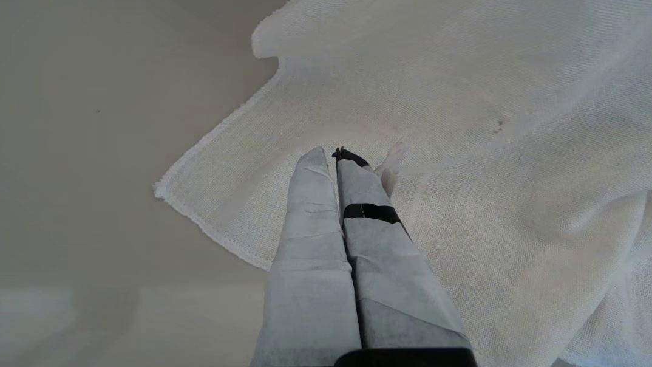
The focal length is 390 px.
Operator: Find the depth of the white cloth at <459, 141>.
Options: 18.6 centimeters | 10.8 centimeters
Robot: 18.6 centimeters
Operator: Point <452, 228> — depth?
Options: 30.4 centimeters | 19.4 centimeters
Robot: 19.4 centimeters
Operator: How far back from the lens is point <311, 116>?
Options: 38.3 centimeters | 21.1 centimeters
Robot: 21.1 centimeters
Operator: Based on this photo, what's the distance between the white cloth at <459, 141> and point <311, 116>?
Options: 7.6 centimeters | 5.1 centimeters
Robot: 7.6 centimeters
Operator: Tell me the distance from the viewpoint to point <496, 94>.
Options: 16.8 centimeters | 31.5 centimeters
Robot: 16.8 centimeters
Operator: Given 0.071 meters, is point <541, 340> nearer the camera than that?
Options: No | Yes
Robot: No
